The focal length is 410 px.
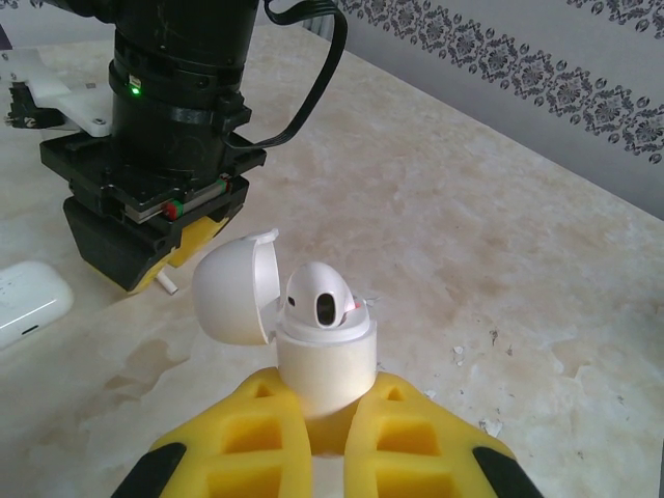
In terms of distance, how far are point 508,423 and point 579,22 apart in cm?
57.1

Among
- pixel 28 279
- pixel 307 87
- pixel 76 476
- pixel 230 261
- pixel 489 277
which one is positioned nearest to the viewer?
pixel 230 261

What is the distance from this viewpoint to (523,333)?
0.33 metres

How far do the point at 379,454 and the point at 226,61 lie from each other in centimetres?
16.8

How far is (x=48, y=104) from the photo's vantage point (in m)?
0.21

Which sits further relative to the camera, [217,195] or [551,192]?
[551,192]

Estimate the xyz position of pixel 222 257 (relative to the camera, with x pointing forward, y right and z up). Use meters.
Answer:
(0.085, -0.021, -0.001)

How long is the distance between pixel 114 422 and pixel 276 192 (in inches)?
9.10

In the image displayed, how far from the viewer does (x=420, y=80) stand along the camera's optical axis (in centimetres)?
73.3

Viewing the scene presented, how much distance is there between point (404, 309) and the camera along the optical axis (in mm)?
314

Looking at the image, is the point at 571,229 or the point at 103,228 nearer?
the point at 103,228

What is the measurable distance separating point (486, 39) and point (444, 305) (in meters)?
0.52

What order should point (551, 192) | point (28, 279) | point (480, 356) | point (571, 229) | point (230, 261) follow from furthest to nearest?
point (551, 192), point (571, 229), point (480, 356), point (28, 279), point (230, 261)

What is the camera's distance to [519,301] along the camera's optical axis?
1.154ft

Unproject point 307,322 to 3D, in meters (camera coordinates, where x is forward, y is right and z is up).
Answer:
(0.079, -0.003, -0.013)

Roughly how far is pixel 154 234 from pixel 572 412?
0.969 feet

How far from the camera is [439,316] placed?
31.7 centimetres

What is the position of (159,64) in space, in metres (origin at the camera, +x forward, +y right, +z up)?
(0.165, -0.068, 0.077)

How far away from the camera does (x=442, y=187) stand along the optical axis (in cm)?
45.9

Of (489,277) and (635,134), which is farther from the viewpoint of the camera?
(635,134)

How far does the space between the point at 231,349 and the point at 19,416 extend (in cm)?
11.1

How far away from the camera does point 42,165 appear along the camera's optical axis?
33.0 cm

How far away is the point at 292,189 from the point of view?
38.9cm
